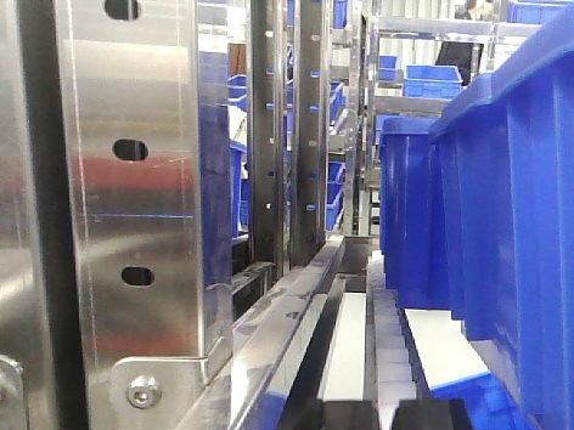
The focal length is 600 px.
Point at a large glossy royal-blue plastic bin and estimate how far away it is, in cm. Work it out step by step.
Location: (411, 199)
Edges: (404, 116), (417, 308)
Size in pixels = √((417 - 404)² + (308 - 116)²) = 192 px
Real size ≈ 18.9 cm
Distance = focal length × real size / size in pixels = 600 × 18.9 / 192 = 59.1 cm
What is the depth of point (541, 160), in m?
0.230
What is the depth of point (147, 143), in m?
0.226
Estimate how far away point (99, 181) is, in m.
0.230
